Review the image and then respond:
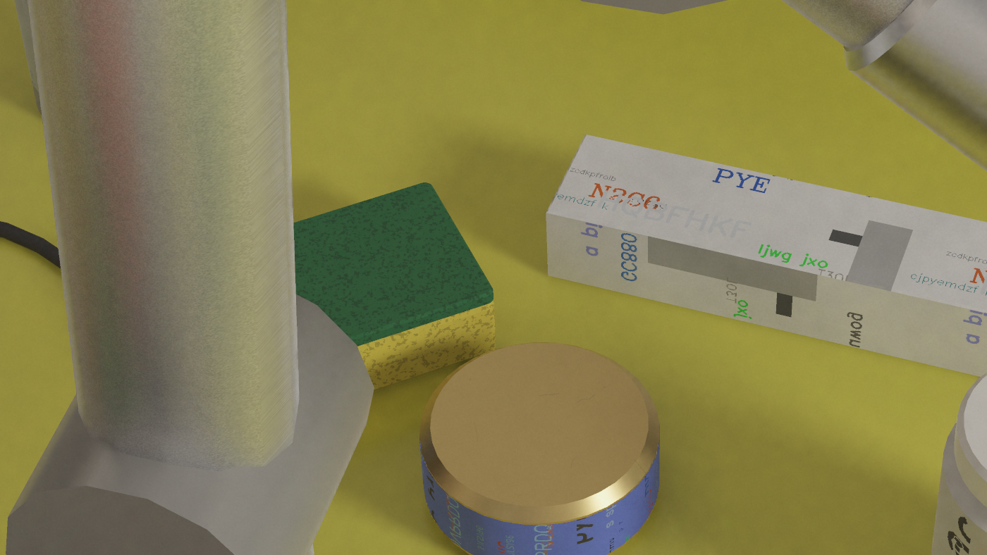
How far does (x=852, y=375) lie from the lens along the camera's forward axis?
1015 millimetres

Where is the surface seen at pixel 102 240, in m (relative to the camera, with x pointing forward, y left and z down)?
(0.677, 0.097, -0.009)

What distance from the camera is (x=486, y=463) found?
0.946 m

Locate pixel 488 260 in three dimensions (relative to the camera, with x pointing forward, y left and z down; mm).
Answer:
(1065, 2, -7)

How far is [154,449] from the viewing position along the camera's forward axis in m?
0.732

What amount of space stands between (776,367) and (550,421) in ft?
0.351

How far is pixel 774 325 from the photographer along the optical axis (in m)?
1.032

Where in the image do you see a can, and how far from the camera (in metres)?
(540, 453), 0.948 metres

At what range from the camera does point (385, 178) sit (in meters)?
1.100

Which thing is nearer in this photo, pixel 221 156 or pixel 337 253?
pixel 221 156

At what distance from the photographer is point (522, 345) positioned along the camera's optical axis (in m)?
0.985

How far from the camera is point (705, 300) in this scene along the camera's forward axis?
3.397 feet

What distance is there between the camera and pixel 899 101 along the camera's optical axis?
1.923 feet

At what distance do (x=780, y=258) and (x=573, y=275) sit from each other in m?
0.087

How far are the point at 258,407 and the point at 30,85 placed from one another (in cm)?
45.3

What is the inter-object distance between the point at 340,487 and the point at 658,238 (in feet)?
0.501

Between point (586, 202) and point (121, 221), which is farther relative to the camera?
point (586, 202)

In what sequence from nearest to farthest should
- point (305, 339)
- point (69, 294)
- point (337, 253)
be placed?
1. point (69, 294)
2. point (305, 339)
3. point (337, 253)
